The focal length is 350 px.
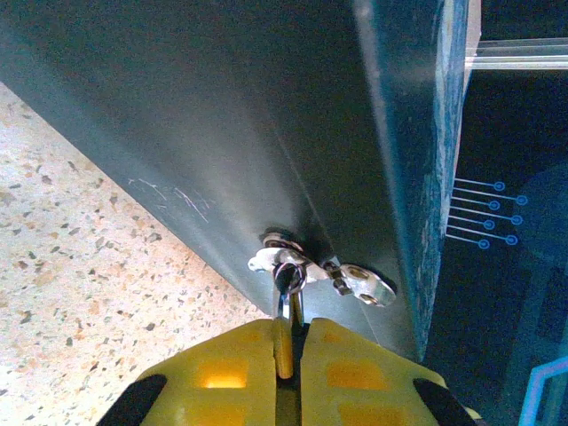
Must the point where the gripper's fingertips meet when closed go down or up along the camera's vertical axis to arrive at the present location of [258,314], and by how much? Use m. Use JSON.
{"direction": "down", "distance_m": 0.025}

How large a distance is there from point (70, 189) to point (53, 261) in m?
0.02

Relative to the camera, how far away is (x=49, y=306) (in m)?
0.10

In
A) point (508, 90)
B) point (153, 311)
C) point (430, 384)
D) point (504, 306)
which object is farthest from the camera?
point (508, 90)

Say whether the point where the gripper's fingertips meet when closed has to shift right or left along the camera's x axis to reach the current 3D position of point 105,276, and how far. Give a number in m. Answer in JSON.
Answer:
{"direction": "left", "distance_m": 0.061}

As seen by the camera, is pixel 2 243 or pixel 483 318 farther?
pixel 483 318

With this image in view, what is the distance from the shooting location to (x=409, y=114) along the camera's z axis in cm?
5.4

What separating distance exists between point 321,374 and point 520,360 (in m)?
0.66

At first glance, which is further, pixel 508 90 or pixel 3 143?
pixel 508 90

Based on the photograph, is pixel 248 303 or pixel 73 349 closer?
pixel 73 349

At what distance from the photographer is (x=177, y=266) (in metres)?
0.14

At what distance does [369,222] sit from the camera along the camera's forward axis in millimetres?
63

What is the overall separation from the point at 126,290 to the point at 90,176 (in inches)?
1.70

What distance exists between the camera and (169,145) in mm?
68

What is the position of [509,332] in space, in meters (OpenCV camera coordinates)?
(0.378, 0.200, 0.571)

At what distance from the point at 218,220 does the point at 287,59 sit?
0.06 metres

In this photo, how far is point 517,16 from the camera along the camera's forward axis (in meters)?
0.58

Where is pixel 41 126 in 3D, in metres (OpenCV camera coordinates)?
(-0.064, -0.023, 0.090)

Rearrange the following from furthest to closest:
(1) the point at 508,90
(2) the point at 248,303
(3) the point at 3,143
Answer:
(1) the point at 508,90 → (2) the point at 248,303 → (3) the point at 3,143

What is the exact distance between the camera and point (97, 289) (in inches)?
4.44

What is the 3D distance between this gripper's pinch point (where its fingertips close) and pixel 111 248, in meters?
0.07

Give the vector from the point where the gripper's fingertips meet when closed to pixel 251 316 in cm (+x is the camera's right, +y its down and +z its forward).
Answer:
(-1.9, 2.4, 10.1)

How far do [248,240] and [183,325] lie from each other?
0.254 feet

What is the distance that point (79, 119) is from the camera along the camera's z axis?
75 millimetres

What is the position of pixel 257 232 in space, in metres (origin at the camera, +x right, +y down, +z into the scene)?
(-0.007, 0.005, 0.088)

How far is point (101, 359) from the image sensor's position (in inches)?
4.72

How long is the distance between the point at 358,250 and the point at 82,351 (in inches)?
3.90
